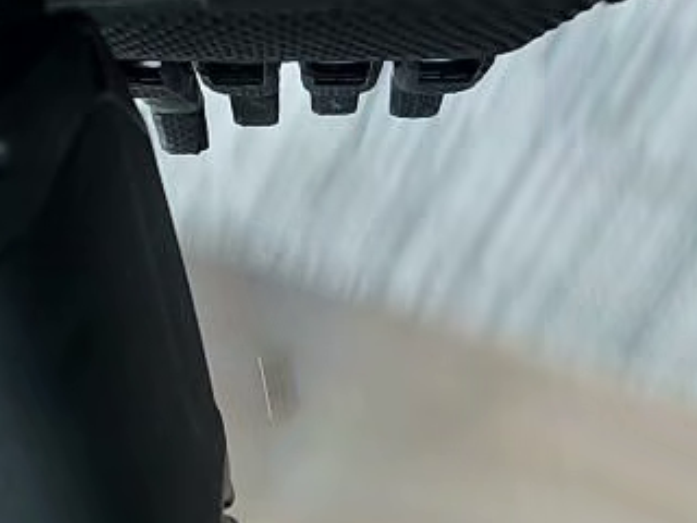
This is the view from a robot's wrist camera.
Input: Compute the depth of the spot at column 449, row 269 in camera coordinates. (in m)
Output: 0.237
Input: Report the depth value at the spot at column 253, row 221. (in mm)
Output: 229
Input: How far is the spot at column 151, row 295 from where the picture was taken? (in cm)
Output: 6.5
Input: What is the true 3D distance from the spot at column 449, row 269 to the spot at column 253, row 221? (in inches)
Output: 2.8
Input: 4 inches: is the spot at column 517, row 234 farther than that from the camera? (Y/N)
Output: Y.
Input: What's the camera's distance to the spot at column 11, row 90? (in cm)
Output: 4.8
